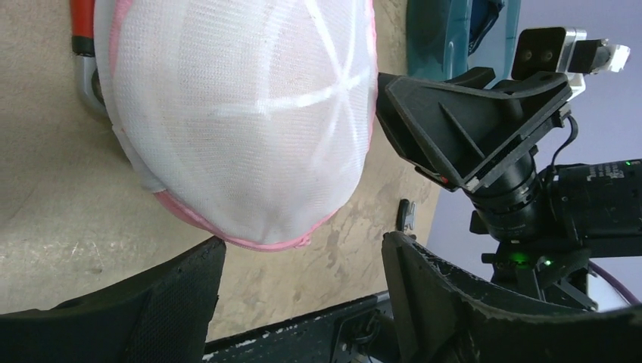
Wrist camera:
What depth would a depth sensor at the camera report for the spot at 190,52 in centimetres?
11
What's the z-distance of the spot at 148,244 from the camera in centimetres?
20
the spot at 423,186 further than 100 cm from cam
no
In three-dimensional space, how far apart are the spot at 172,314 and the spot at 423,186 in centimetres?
57
